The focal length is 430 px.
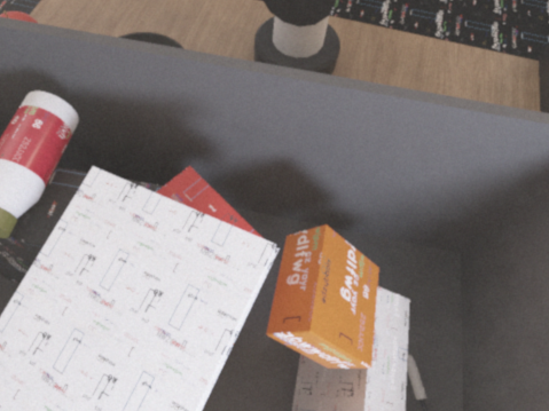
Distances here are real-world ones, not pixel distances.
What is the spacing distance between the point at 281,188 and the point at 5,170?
24.9cm

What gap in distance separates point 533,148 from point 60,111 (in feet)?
1.18

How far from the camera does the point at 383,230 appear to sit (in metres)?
0.48

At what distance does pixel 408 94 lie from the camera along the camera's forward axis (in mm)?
310

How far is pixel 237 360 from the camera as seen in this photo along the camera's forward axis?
421 millimetres

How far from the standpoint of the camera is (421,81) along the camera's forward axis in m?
0.62

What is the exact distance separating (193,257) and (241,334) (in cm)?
20.4

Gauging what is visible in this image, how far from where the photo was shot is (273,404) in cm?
40.5

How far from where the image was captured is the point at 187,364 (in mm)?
234

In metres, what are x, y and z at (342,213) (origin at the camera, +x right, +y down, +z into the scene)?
(0.072, 0.009, 0.467)

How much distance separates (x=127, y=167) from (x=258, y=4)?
374 millimetres

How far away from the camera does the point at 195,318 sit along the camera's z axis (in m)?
0.24

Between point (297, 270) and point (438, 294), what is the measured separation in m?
0.22

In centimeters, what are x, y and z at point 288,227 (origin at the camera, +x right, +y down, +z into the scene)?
(1.5, 2.5, 49.5)

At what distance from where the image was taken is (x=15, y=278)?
424 millimetres

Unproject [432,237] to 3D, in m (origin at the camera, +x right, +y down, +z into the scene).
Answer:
(0.171, 0.035, 0.476)

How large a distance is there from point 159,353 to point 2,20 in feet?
0.91

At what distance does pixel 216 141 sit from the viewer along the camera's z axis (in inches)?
15.47
